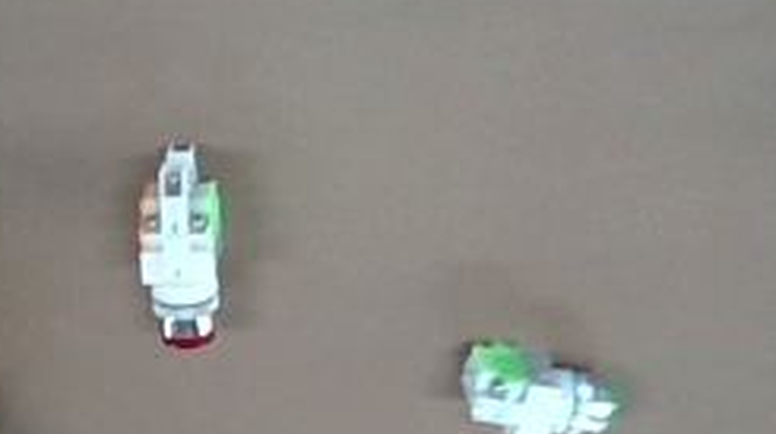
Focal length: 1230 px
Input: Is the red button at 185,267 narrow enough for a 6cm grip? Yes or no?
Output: Yes
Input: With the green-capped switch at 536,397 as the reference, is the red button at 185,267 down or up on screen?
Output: Up
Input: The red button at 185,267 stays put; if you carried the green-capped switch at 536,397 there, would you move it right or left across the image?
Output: Left
